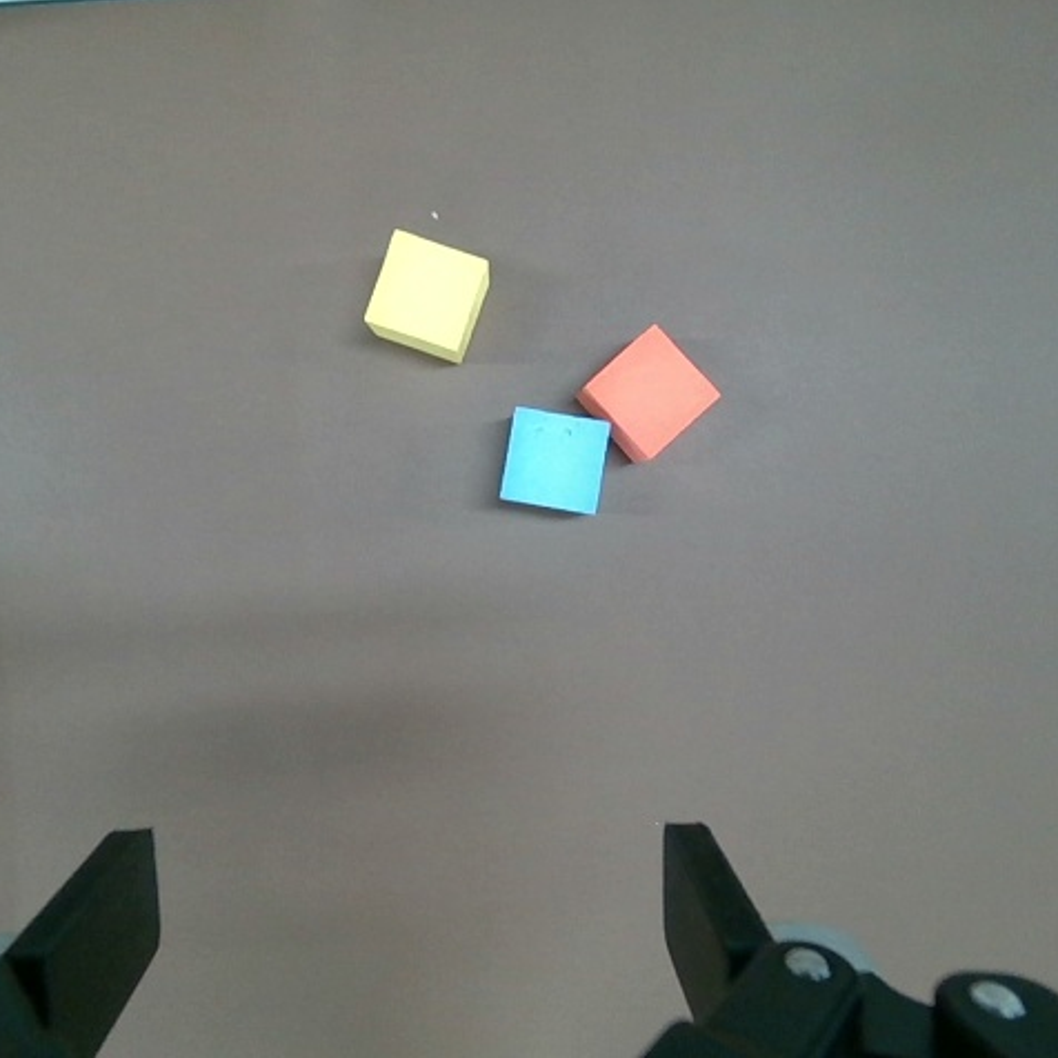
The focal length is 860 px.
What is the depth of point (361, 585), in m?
0.606
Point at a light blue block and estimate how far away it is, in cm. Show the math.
Location: (554, 470)
Edges: (506, 452), (603, 469)
Size in pixels = sqrt((603 - 506)^2 + (469 - 452)^2) = 98 px
Actual size ≈ 6.1 cm
Depth = focal length * actual size / size in pixels = 860 * 6.1 / 98 = 53.5 cm
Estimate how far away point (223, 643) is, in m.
0.612
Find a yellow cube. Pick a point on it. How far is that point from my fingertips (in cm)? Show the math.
Where the fingertips would meet: at (411, 841), depth ≈ 16.4 cm
Yellow cube: at (430, 290), depth ≈ 53.6 cm
Ahead = object depth - fingertip depth = 53.6 - 16.4 = 37.2 cm
Right of the fingertips ≈ -1.3 cm
Down from the fingertips ≈ -20.8 cm
Straight-line distance = sqrt(ahead^2 + right^2 + down^2) = sqrt(37.2^2 + (-1.3)^2 + (-20.8)^2) = 42.6 cm
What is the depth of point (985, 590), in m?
0.589
